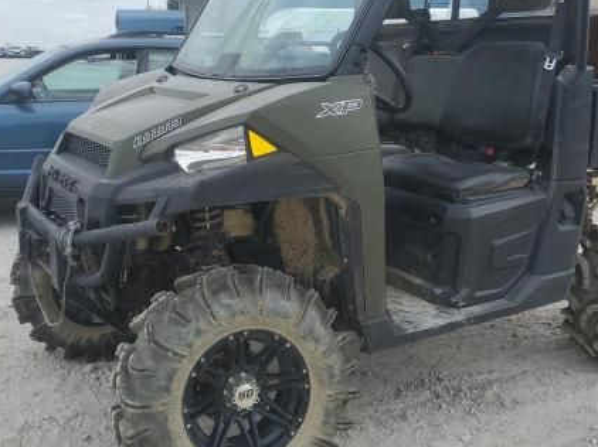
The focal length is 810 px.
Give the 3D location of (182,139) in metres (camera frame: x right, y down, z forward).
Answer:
(-0.43, -0.31, 2.99)

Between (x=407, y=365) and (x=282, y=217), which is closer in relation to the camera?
(x=282, y=217)

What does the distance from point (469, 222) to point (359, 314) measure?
0.71 m

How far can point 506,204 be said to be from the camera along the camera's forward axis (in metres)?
3.74

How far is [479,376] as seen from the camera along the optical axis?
4.29 m

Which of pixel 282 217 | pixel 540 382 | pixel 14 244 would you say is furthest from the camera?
pixel 14 244

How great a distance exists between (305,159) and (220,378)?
0.89 m

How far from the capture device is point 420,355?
178 inches

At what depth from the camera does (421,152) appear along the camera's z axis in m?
4.57

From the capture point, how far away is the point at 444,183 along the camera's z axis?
375cm

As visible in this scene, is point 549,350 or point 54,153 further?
point 549,350

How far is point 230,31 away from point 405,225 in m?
1.26

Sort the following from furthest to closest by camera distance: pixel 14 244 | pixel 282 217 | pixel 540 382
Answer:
pixel 14 244, pixel 540 382, pixel 282 217

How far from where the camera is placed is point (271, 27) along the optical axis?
3523 mm

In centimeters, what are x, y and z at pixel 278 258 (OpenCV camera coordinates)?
(-9, 15, 358)

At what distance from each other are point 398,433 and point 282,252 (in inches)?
39.4

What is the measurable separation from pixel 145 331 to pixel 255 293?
419mm

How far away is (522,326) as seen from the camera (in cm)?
505

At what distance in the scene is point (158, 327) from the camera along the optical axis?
2916mm

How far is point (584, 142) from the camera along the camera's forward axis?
3.88 meters

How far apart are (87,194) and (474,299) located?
6.00 feet

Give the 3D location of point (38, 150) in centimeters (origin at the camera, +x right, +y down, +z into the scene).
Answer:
(-228, -64, 712)

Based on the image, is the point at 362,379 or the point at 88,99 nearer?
the point at 362,379
